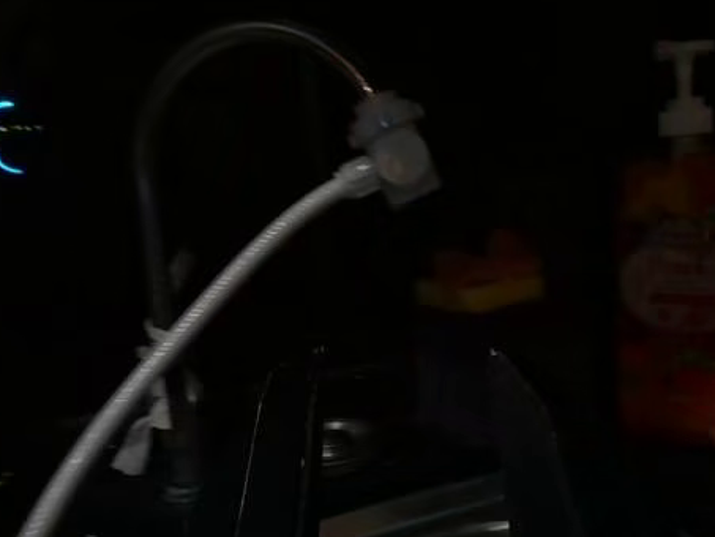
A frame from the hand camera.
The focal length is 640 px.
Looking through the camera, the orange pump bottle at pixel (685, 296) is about 42.0 cm away.
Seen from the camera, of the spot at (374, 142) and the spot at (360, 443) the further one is the spot at (360, 443).
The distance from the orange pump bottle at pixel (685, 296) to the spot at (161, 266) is 34.3 cm.
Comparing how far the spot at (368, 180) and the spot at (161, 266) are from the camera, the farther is the spot at (161, 266).
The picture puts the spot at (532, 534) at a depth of 8.1 cm.
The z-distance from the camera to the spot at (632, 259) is 43.9 cm.
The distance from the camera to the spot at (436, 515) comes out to 42.4 cm.
